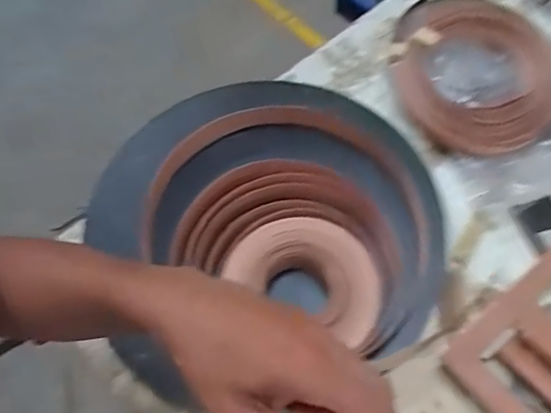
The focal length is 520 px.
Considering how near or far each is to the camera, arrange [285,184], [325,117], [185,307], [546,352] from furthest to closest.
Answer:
[325,117] > [285,184] > [546,352] > [185,307]

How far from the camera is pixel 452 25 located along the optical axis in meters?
0.785

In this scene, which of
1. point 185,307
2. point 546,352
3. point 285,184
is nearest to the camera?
point 185,307

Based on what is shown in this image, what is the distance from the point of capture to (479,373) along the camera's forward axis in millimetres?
598

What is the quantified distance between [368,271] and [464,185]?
228 millimetres

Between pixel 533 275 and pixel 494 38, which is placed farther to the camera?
pixel 494 38

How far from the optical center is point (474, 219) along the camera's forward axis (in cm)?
71.8

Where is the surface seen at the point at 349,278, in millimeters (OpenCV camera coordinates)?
(87, 85, 612)

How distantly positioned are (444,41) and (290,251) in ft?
1.303

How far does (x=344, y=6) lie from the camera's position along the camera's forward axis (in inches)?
50.66

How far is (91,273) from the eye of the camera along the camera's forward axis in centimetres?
36.3

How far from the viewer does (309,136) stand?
2.514 feet

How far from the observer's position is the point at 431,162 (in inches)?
30.87

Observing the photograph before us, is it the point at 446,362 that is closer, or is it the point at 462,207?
the point at 446,362

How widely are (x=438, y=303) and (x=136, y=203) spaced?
0.451 m

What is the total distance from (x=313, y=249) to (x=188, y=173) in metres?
0.237

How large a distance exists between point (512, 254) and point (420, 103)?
252mm

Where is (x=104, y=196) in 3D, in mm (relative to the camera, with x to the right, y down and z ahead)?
(-252, -14, 769)

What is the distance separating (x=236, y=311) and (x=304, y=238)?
0.345m

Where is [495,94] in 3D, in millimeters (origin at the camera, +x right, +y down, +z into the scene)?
(315, -160, 749)

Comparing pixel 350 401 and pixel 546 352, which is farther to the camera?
pixel 546 352

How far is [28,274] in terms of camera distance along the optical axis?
0.374 m

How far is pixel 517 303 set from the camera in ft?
1.980
